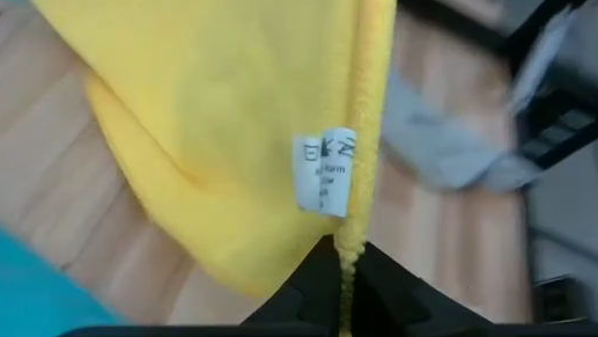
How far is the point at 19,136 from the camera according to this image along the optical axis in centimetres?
30.3

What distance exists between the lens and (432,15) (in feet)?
2.252

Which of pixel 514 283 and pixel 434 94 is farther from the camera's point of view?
pixel 434 94

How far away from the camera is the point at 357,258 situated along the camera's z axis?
86 mm

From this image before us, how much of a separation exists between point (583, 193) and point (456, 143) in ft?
6.375

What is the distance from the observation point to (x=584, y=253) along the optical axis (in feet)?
5.470

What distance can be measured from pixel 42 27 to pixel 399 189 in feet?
1.309

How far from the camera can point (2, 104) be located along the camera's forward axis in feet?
1.024

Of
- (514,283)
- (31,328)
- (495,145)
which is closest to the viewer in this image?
(31,328)

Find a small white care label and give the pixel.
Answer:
(327, 173)

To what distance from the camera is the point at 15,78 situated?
0.329 m

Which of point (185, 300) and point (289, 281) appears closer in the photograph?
point (289, 281)

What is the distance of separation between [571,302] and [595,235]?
5.980 ft

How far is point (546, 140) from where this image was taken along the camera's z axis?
0.659 metres

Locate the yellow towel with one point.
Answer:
[220,111]

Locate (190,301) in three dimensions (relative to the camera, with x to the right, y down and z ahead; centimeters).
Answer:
(-8.2, 10.0, 27.8)

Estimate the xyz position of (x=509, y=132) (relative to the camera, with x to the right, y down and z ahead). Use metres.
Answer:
(0.323, -0.055, 0.570)

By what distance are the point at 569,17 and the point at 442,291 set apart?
538mm

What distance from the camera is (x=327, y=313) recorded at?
0.061m
